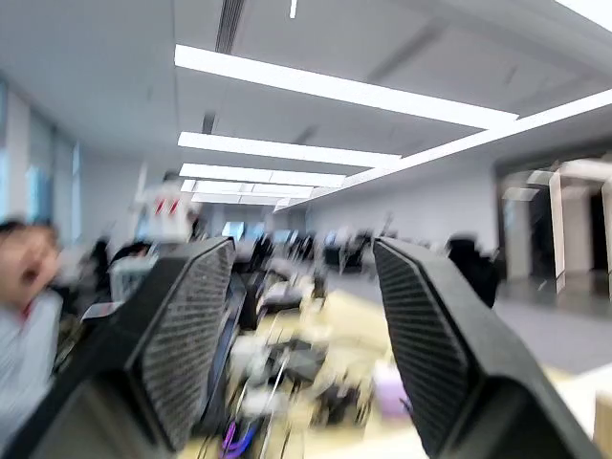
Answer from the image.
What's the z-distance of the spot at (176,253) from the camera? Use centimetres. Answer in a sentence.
In this image, the depth of the spot at (176,253) is roughly 7.5 centimetres.
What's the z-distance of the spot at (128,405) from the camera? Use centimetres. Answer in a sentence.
In this image, the depth of the spot at (128,405) is roughly 5.2 centimetres.
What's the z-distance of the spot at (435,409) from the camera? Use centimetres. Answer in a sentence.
In this image, the depth of the spot at (435,409) is roughly 6.2 centimetres.
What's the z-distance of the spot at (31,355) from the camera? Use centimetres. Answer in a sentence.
In this image, the depth of the spot at (31,355) is roughly 77.3 centimetres.
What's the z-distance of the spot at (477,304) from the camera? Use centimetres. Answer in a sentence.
In this image, the depth of the spot at (477,304) is roughly 6.2 centimetres.
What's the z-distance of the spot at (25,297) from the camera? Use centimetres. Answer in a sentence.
In this image, the depth of the spot at (25,297) is roughly 79.7 centimetres.
